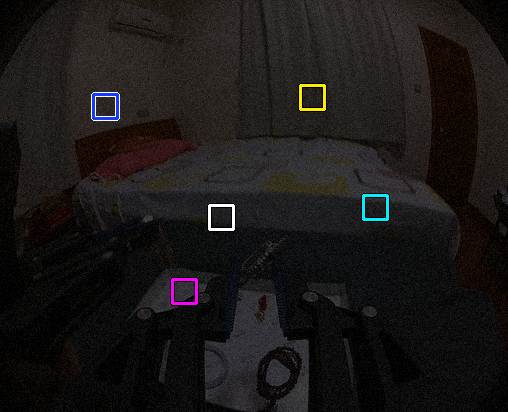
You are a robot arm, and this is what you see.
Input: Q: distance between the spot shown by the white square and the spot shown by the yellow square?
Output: ~59.4 inches
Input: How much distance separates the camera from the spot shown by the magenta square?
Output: ~12.5 inches
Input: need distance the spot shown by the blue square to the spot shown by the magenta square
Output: ~73.4 inches
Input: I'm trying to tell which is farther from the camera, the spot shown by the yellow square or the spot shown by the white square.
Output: The spot shown by the yellow square
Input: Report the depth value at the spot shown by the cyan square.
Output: ~17.0 inches
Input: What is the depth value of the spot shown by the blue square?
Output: ~45.5 inches
